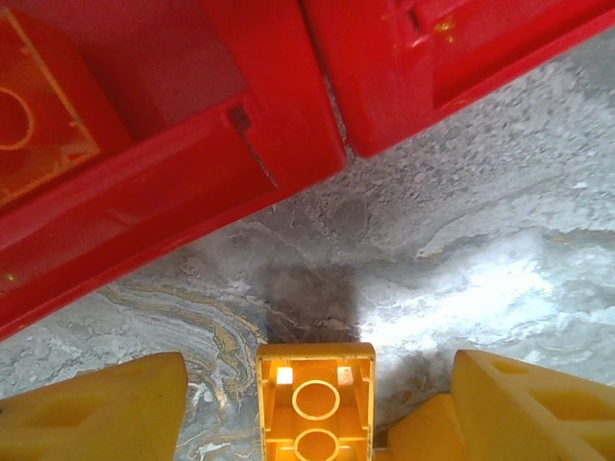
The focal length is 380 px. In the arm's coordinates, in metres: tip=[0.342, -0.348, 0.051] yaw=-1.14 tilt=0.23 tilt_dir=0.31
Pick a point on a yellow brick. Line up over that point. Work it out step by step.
Yellow brick: at (315, 403)
Spot straight below the gripper: (316, 348)
Gap right in the picture ≈ 0.000 m
Gap up in the picture ≈ -0.015 m
Picture right, in the arm's axes = (cos(yaw), sin(yaw)) = (cos(-1.14), sin(-1.14)) = (0.418, -0.909)
Picture up, in the arm's axes = (-sin(yaw), cos(yaw)) = (0.909, 0.418)
Move = gap right × picture right + gap up × picture up = 0.000 × (0.418, -0.909) + (-0.015) × (0.909, 0.418) = (-0.014, -0.006) m
Goal = tip + move = (0.342, -0.348) + (-0.014, -0.006) = (0.328, -0.354) m
Distance to move = √((-0.014)² + (-0.006)²) = 0.015 m
Lined up before the move (within 0.02 m)? 0.015 < 0.02, so yes
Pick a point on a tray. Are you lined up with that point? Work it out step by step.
Tray: at (192, 182)
Spot straight below the gripper: (316, 348)
Gap right in the picture ≈ -0.023 m
Gap up in the picture ≈ 0.049 m
Picture right, in the arm's axes = (cos(yaw), sin(yaw)) = (cos(-1.14), sin(-1.14)) = (0.418, -0.909)
Picture up, in the arm's axes = (-sin(yaw), cos(yaw)) = (0.909, 0.418)
Move = gap right × picture right + gap up × picture up = -0.023 × (0.418, -0.909) + 0.049 × (0.909, 0.418) = (0.035, 0.041) m
Goal = tip + move = (0.342, -0.348) + (0.035, 0.041) = (0.377, -0.307) m
Distance to move = √(0.035² + 0.041²) = 0.054 m
Lined up (within 0.02 m)? 0.054 ≥ 0.02, so no
